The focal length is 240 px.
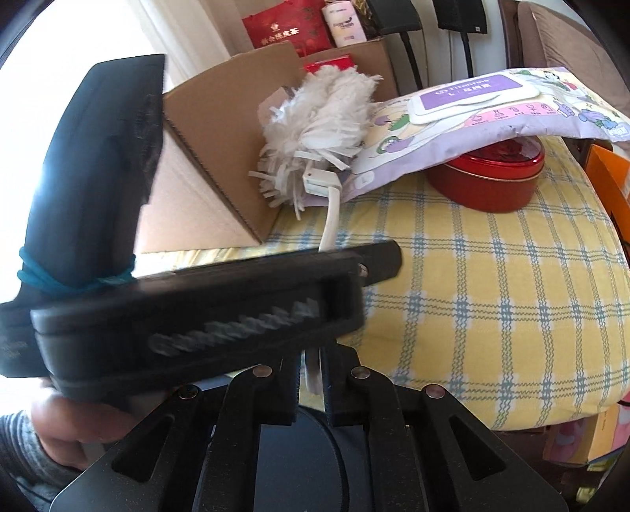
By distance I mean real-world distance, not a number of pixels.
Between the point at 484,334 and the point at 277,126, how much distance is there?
21.0cm

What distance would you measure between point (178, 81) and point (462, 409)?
58.6 centimetres

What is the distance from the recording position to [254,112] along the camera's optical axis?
18.4cm

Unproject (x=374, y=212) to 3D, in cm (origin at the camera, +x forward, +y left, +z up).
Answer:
(18.4, -5.2, 3.8)

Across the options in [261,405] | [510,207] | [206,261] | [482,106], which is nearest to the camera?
[261,405]

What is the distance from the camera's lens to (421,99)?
0.458 ft

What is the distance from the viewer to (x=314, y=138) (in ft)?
0.506

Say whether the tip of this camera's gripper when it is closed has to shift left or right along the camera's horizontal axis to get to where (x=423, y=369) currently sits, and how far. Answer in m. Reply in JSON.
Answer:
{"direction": "right", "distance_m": 0.057}

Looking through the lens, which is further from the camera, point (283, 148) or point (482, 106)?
point (283, 148)

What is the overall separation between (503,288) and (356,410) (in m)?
0.116

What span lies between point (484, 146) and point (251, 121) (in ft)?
0.593

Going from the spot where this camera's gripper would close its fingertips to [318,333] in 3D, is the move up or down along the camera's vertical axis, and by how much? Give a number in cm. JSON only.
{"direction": "up", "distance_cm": 2.0}

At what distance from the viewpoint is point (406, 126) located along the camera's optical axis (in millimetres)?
140

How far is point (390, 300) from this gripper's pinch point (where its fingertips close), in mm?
49

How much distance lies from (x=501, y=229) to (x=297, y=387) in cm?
16.6

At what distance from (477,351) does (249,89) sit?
0.258m

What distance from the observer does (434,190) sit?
0.574 ft

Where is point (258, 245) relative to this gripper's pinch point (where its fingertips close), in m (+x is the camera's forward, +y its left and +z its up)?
(0.077, 0.044, 0.050)

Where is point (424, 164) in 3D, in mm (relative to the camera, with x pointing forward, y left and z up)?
(128, -71, 59)

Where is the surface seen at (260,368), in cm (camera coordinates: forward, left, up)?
(8.2, 1.7, -3.9)

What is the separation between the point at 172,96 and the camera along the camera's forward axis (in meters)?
0.113

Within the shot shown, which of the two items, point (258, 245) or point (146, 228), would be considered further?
point (146, 228)

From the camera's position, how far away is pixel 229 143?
165 mm

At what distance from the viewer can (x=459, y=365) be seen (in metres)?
0.097

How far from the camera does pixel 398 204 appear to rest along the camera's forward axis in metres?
0.179

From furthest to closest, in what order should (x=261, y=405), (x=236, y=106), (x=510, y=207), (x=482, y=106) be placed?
(x=236, y=106) > (x=510, y=207) > (x=482, y=106) > (x=261, y=405)

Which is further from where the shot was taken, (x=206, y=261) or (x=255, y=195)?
(x=206, y=261)
